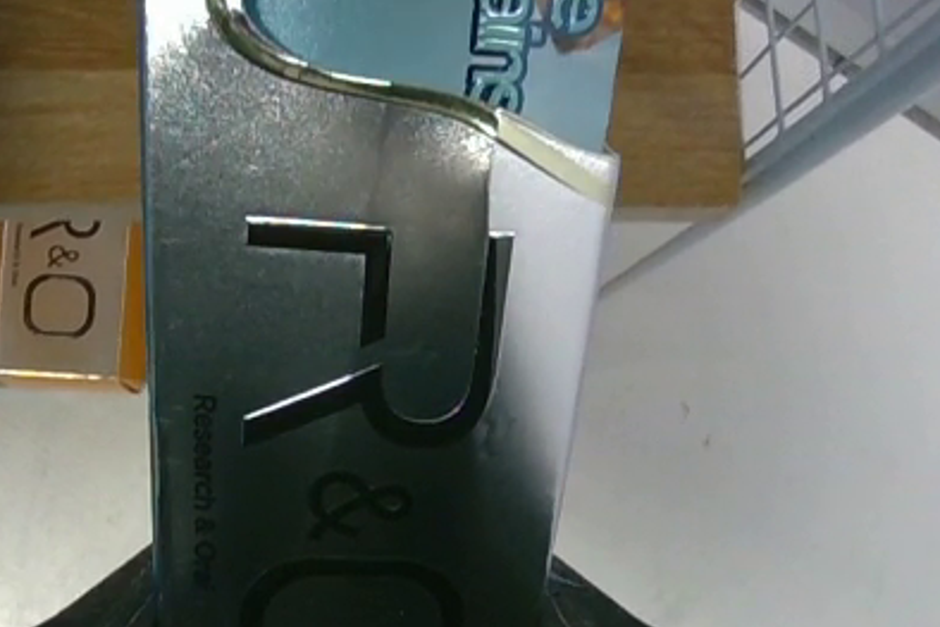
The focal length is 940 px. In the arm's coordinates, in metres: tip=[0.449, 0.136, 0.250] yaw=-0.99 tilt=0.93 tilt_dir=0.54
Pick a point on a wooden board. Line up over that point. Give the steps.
Wooden board: at (25, 108)
Spot straight below the gripper: (332, 551)
Gap right in the image: about -0.049 m
Gap up in the image: about 0.069 m
Image right, in the arm's axes = (cos(yaw), sin(yaw)) = (cos(-0.99), sin(-0.99)) = (0.549, -0.836)
Image up, in the arm's axes = (-sin(yaw), cos(yaw)) = (0.836, 0.549)
Move = gap right * image right + gap up * image up = -0.049 * (0.549, -0.836) + 0.069 * (0.836, 0.549) = (0.031, 0.079) m
Target = tip + move = (0.449, 0.136) + (0.031, 0.079) = (0.480, 0.215) m
Distance to move = sqrt(0.031^2 + 0.079^2) = 0.085 m
Lined up before the move (within 0.02 m)? 0.085 >= 0.02, so no
